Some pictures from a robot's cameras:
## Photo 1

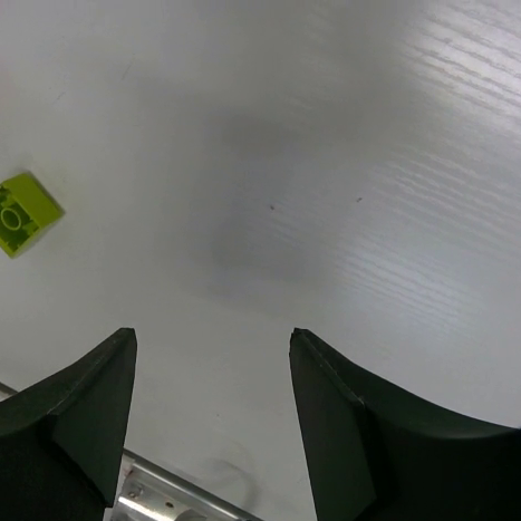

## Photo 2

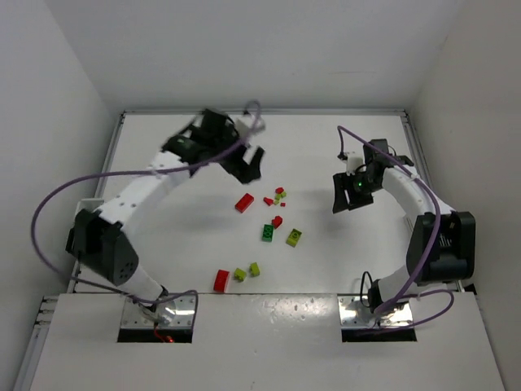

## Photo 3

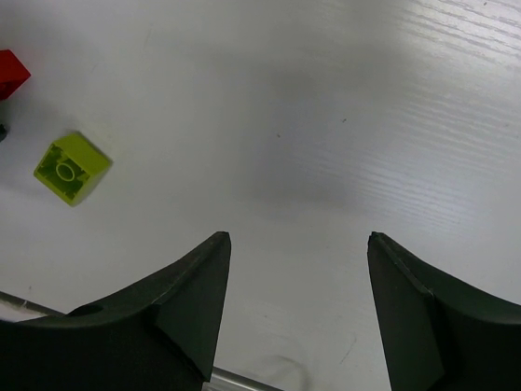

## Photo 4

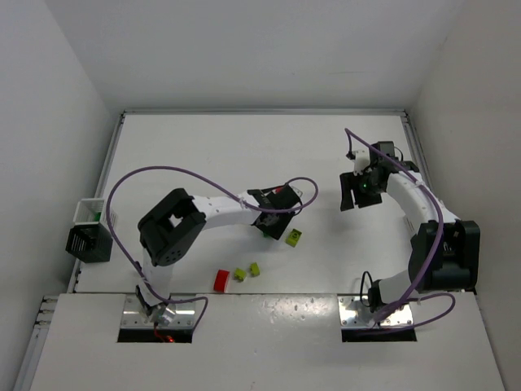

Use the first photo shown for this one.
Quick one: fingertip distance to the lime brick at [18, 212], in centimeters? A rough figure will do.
15 centimetres.

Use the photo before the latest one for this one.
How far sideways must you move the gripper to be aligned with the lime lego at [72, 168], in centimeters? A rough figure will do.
Left 15 centimetres.

